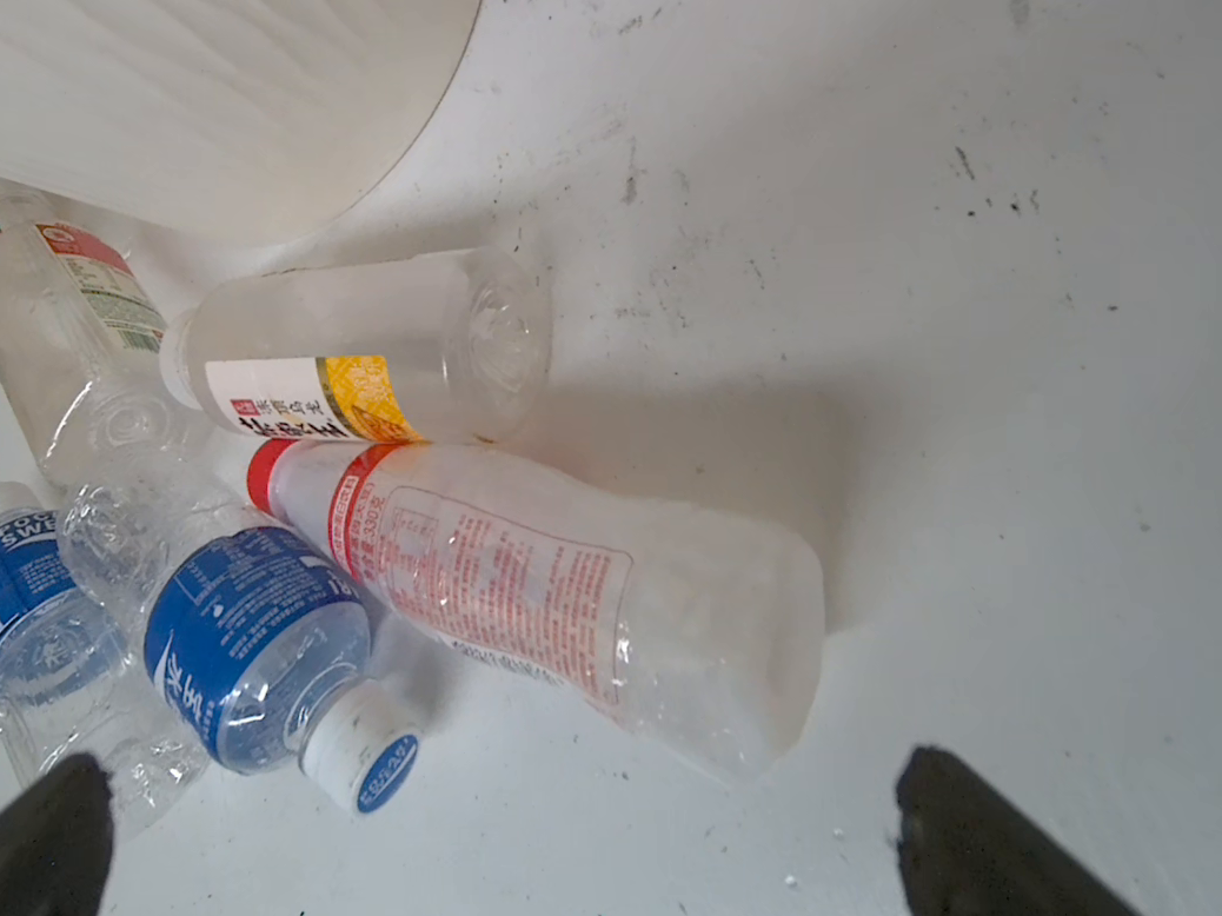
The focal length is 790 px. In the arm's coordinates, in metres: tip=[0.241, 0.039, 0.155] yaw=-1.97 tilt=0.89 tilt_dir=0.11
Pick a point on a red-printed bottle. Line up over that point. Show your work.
Red-printed bottle: pixel (656, 605)
Where the gripper would land: (710, 708)
Error right in the picture ≈ -0.009 m
Error up in the picture ≈ 0.019 m
Picture right, in the arm's axes = (cos(yaw), sin(yaw)) = (cos(-1.97), sin(-1.97)) = (-0.389, -0.921)
Picture up, in the arm's axes = (-sin(yaw), cos(yaw)) = (0.921, -0.389)
Move = error right * picture right + error up * picture up = -0.009 * (-0.389, -0.921) + 0.019 * (0.921, -0.389) = (0.021, 0.001) m
Target = tip + move = (0.241, 0.039) + (0.021, 0.001) = (0.262, 0.040) m
Length of the move = sqrt(0.021^2 + 0.001^2) = 0.021 m
Lined up already (within 0.02 m)? 0.021 >= 0.02, so no
